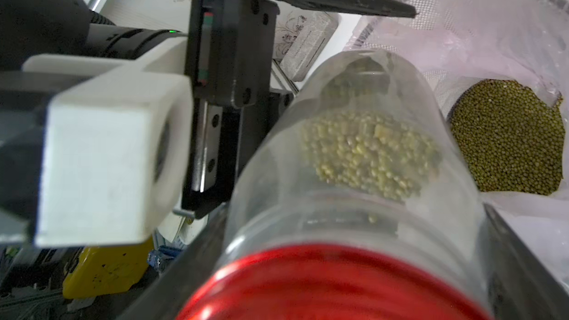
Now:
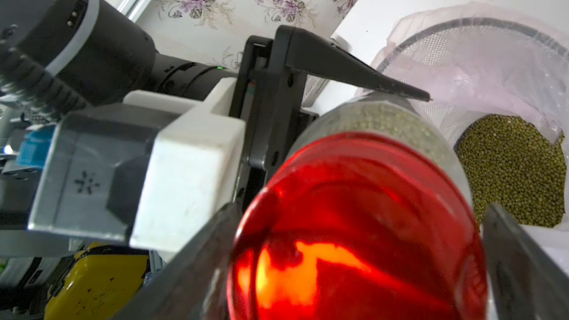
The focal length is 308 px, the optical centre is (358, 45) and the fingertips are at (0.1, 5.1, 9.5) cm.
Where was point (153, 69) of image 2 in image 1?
[89, 38]
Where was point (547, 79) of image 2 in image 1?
[544, 37]
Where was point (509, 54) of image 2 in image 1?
[503, 12]
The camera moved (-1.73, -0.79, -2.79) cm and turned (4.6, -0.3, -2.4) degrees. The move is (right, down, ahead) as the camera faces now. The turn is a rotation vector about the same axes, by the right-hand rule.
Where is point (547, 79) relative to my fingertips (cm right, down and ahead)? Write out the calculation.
Same point in image 1: (544, 37)
Lens distortion: small
With the camera's turn undone = (544, 37) rotated by (-4.6, 0.3, 2.4) degrees = (546, 70)
Shift in y = 70 − 79 = -9 px, too small to triangulate
Depth ≈ 26.6 cm
Right of the camera = (x − centre x) × depth / focal length = (547 − 358) × 26.6 / 308 = 16.3 cm
Down from the camera = (y − centre y) × depth / focal length = (79 − 45) × 26.6 / 308 = 2.9 cm
From the fingertips = (right, down, depth) − fingertips = (16.3, 2.9, 26.6) − (0.1, 5.1, 9.5) = (16.2, -2.2, 17.1) cm
Between the fingers? no
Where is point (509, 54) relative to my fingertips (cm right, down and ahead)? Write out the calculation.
Same point in image 1: (503, 12)
Lens distortion: small, but non-square pixels can throw off triangulation
Depth ≈ 28.8 cm
Right of the camera = (x − centre x) × depth / focal length = (509 − 358) × 28.8 / 308 = 14.1 cm
Down from the camera = (y − centre y) × depth / focal length = (54 − 45) × 28.8 / 308 = 0.8 cm
From the fingertips = (right, down, depth) − fingertips = (14.1, 0.8, 28.8) − (0.1, 5.1, 9.5) = (14.0, -4.3, 19.3) cm
Between the fingers? no
